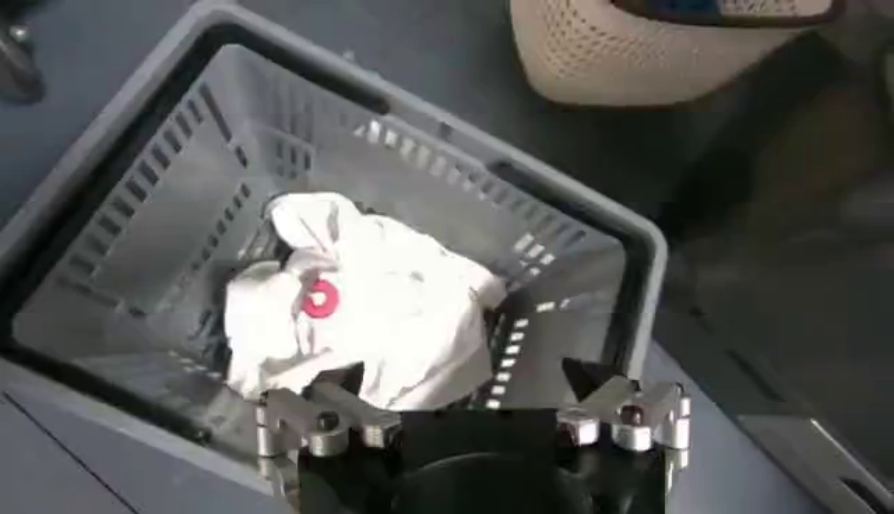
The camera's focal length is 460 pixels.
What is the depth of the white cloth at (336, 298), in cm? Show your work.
Real span ≈ 28.4 cm
Opposite edges: (227, 289), (485, 311)
Apparent span = sqrt((485 - 227)^2 + (311 - 289)^2) = 259 px
Distance from the camera = focal length * real span / apparent span = 460 * 28.4 / 259 = 50.4 cm
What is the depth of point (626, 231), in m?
0.390
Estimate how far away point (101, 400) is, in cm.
26.6
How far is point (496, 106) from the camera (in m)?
0.676
